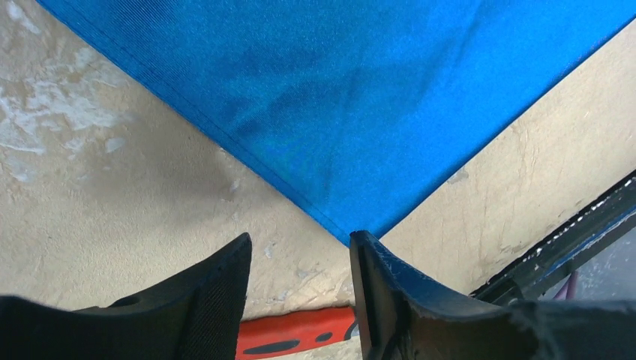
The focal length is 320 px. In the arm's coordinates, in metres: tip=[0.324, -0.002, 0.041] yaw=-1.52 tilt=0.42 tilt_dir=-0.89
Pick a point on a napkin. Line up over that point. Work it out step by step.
Napkin: pixel (338, 97)
Where the gripper would land: (288, 198)
Offset right in the picture ≈ 0.026 m
Offset up in the picture ≈ 0.054 m
Picture right, in the arm's axes = (cos(yaw), sin(yaw)) = (cos(-1.52), sin(-1.52)) = (0.051, -0.999)
Picture up, in the arm's axes = (-sin(yaw), cos(yaw)) = (0.999, 0.051)
Move = offset right × picture right + offset up × picture up = 0.026 × (0.051, -0.999) + 0.054 × (0.999, 0.051) = (0.055, -0.023) m
Target = tip + move = (0.324, -0.002) + (0.055, -0.023) = (0.379, -0.025) m
Distance to move = √(0.055² + (-0.023)²) = 0.060 m
Already lined up (within 0.02 m)? 0.060 ≥ 0.02, so no
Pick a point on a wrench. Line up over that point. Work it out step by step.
Wrench: pixel (292, 337)
Where the gripper would land: (288, 198)
Offset right in the picture ≈ -0.005 m
Offset up in the picture ≈ -0.114 m
Picture right, in the arm's axes = (cos(yaw), sin(yaw)) = (cos(-1.52), sin(-1.52)) = (0.051, -0.999)
Picture up, in the arm's axes = (-sin(yaw), cos(yaw)) = (0.999, 0.051)
Move = offset right × picture right + offset up × picture up = -0.005 × (0.051, -0.999) + (-0.114) × (0.999, 0.051) = (-0.114, -0.001) m
Target = tip + move = (0.324, -0.002) + (-0.114, -0.001) = (0.210, -0.003) m
Distance to move = √((-0.114)² + (-0.001)²) = 0.114 m
Already lined up (within 0.02 m)? 0.114 ≥ 0.02, so no
